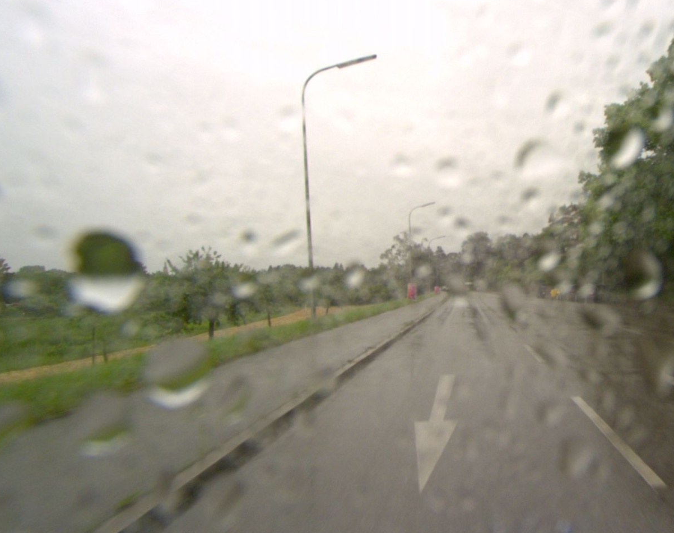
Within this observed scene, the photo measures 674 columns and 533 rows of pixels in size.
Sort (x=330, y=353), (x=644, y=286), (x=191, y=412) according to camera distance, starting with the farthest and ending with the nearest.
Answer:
(x=644, y=286) → (x=330, y=353) → (x=191, y=412)

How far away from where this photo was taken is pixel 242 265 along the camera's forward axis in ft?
121

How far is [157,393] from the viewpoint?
26.4 ft

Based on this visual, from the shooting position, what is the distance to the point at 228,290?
36.0 metres

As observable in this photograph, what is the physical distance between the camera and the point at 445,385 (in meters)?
8.06

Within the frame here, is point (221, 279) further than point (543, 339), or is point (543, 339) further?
point (221, 279)

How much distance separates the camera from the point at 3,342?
50.3 m

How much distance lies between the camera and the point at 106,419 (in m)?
6.84

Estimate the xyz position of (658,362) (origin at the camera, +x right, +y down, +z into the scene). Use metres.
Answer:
(6.12, 1.83, 8.52)

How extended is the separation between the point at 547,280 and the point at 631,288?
64.5ft

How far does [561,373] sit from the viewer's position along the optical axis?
8.27m

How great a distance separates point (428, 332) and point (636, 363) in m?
8.99

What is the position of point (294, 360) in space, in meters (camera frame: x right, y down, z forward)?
(-0.73, 1.92, 10.93)

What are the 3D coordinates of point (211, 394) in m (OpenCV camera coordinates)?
(-1.65, 1.84, 7.92)

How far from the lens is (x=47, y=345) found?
47022 millimetres

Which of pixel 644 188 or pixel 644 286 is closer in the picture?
pixel 644 188

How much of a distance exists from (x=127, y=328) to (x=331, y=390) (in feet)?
195

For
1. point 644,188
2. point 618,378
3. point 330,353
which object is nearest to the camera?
point 618,378

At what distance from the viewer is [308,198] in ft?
56.0

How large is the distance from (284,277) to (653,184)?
32173 millimetres

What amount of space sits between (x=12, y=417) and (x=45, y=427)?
31 cm

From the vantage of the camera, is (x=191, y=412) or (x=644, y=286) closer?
(x=191, y=412)

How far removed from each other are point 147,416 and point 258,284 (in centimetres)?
3053
